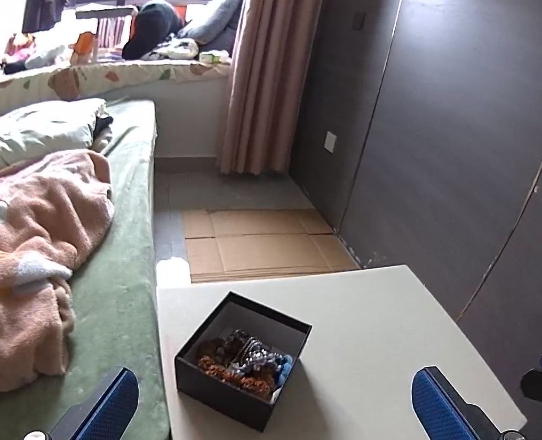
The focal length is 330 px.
- Is point (493, 378) less than 86 cm out from the lens?
- Yes.
- Does point (28, 268) or point (475, 305) sit farther from the camera? Answer in a sentence.
- As for point (28, 268) and point (475, 305), the farther away is point (475, 305).
- I wonder if point (286, 31) is further away from the camera than point (525, 376).
- Yes.
- Determine whether point (383, 419) or point (159, 337) is closer to the camera. Answer in a sentence.
- Looking at point (383, 419) and point (159, 337), the camera sits closer to point (383, 419).
- Judging from the image, how far is point (493, 378) from point (28, 268)? Answer in a sentence.
- The distance of point (493, 378) from point (28, 268) is about 64.5 cm.
- Please compute the straight-line distance between point (383, 419) and point (286, 31). Answer in a sentence.
- From point (383, 419) to point (286, 31) it is 170.2 cm.
